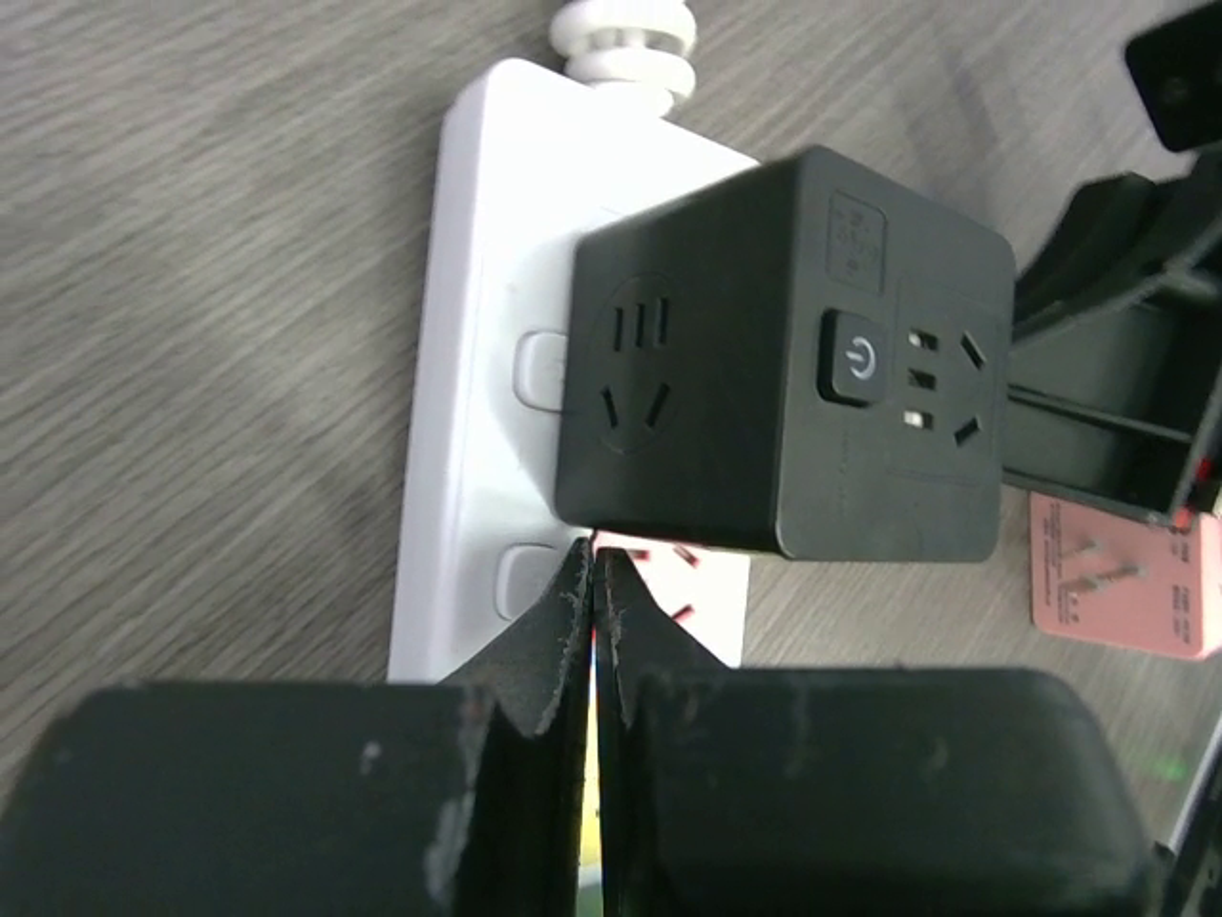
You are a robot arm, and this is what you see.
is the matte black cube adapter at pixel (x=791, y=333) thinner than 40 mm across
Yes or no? no
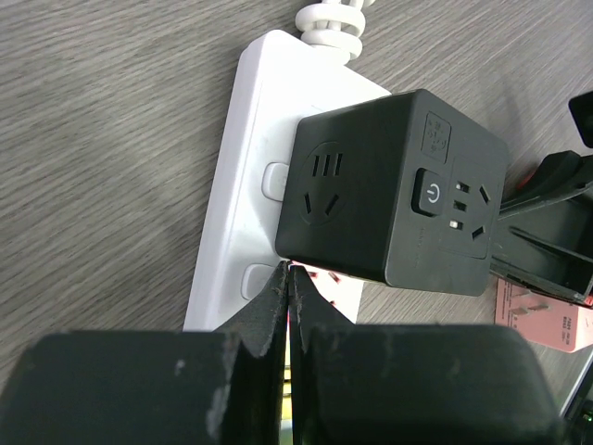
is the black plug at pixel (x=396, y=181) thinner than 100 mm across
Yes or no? yes
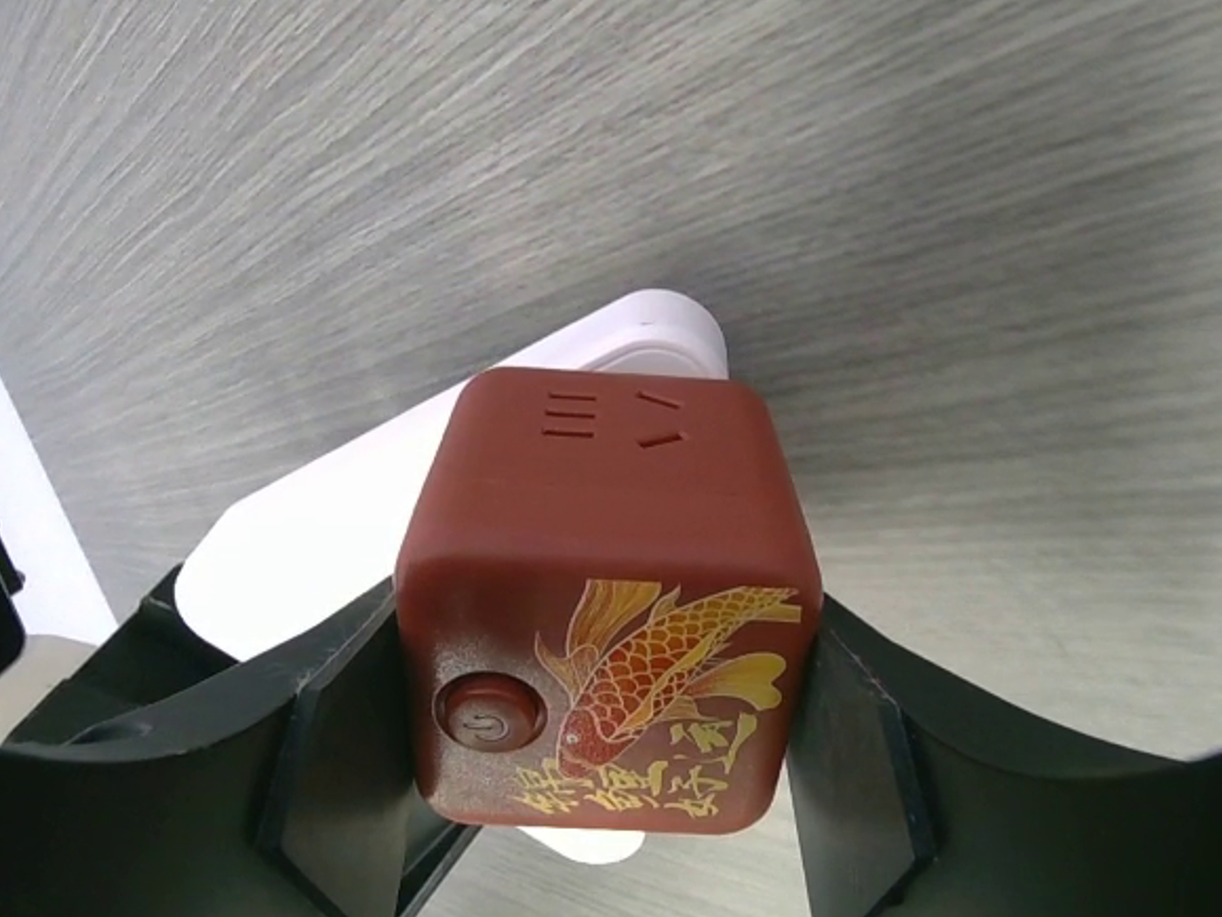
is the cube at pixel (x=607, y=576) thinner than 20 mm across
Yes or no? no
